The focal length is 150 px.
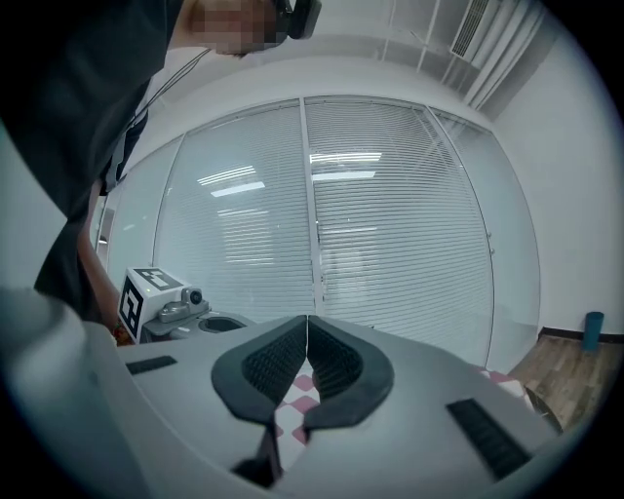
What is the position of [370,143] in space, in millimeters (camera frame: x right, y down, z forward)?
(370, -633, 768)

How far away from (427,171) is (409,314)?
827 millimetres

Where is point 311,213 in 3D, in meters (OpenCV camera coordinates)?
(0.001, -0.149, 0.675)

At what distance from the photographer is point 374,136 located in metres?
0.778

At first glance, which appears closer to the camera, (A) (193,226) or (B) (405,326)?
(B) (405,326)

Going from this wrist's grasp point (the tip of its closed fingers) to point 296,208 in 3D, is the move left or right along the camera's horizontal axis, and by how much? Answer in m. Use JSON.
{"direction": "left", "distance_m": 0.065}

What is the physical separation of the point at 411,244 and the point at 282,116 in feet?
3.990

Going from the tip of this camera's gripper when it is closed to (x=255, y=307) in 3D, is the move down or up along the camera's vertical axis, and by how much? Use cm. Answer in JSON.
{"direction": "down", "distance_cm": 24.2}

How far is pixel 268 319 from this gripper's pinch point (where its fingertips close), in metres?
0.632

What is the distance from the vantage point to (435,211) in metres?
0.655

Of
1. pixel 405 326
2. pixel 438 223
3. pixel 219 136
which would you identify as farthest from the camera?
pixel 219 136

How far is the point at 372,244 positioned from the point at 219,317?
2.130 feet

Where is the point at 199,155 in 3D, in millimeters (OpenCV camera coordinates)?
(-879, -711, 880)

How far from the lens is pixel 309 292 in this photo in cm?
64.3

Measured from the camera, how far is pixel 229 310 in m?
0.655

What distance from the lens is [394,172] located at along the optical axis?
0.719m

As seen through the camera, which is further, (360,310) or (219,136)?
(219,136)

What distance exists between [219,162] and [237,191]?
1.102 ft

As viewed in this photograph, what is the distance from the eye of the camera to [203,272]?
703mm

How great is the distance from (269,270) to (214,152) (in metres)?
0.979

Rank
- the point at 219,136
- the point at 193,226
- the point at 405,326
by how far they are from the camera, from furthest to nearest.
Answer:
the point at 219,136, the point at 193,226, the point at 405,326

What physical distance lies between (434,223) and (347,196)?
494 millimetres

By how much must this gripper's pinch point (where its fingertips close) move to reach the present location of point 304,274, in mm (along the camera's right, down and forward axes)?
(-23, 77, 553)

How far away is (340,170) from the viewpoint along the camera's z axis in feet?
2.441

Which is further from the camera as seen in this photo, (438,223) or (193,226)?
(193,226)

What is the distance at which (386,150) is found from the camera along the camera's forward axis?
75.0 cm

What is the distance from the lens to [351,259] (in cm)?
65.6
